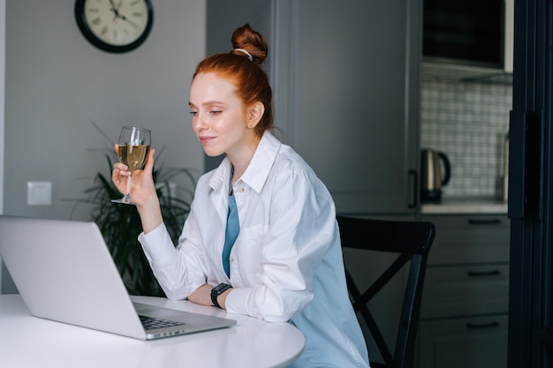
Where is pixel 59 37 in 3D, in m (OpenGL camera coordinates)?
(-0.97, 0.66, -3.14)

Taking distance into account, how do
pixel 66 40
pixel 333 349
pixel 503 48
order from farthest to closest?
pixel 503 48
pixel 66 40
pixel 333 349

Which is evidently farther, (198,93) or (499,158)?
(499,158)

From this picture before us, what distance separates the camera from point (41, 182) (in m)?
3.10

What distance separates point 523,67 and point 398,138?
132cm

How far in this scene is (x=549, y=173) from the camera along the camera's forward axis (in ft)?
6.15

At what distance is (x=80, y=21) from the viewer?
10.4 ft

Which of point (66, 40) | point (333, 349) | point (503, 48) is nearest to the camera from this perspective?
point (333, 349)

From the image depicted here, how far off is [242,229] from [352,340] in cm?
39

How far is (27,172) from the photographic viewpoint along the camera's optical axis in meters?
3.08

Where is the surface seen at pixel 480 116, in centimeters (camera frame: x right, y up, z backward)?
(123, 41, -425)

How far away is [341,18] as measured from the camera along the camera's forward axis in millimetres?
3088

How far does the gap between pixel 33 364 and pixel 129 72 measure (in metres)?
2.38

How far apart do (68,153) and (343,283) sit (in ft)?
6.02

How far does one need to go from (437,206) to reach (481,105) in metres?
1.20

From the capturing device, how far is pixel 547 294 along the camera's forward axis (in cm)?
190

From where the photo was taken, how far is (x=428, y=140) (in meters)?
4.10

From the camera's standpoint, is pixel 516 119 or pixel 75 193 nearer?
pixel 516 119

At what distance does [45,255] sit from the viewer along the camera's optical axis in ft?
4.29

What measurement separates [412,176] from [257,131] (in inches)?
62.5

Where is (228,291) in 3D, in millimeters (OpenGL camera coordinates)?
(-110, -246, -1605)

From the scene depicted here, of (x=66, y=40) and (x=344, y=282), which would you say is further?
(x=66, y=40)

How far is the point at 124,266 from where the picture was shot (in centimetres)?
291
